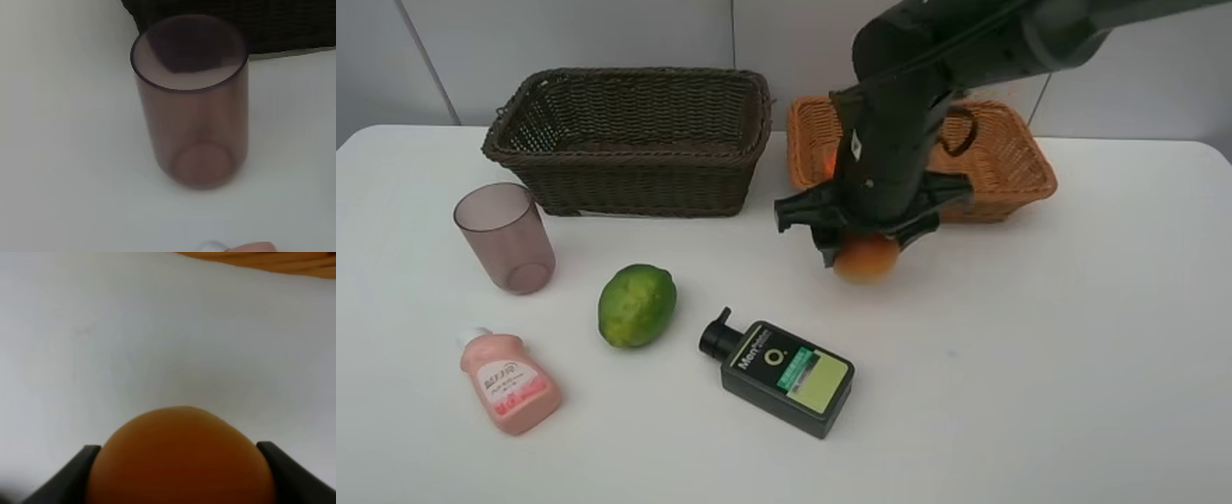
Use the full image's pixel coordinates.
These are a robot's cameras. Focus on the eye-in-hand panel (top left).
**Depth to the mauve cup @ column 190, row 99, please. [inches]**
15.3

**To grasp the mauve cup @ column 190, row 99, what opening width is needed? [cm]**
6.3

